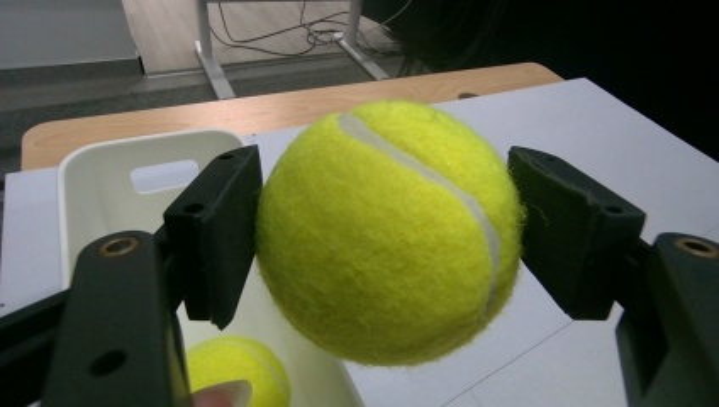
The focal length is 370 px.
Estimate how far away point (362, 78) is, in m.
2.011
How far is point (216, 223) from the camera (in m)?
0.077
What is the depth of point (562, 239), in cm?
8.6
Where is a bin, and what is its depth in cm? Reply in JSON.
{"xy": [102, 195], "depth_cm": 22.7}
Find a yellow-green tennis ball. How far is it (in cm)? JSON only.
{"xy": [390, 229], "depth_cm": 7.7}
